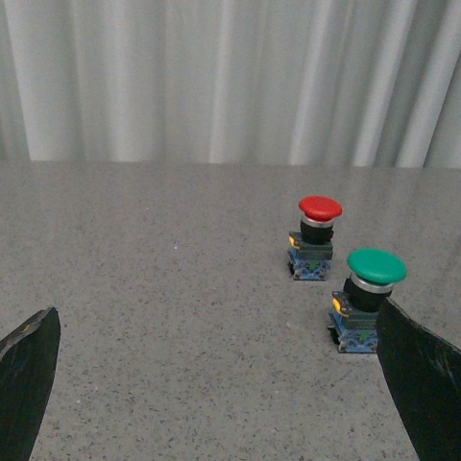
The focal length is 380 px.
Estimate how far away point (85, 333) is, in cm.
30.9
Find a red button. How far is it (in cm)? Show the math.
Position in the image: (318, 208)
Endpoints: (301, 208), (341, 208)
Apparent size = 341 - 301 = 40 px
Physical size ~ 3.5 cm
Distance = focal length * physical size / apparent size = 380 * 3.5 / 40 = 33.2 cm
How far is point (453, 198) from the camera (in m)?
0.560
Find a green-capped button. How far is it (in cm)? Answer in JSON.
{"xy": [376, 266], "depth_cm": 26.5}
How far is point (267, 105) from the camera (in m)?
0.648
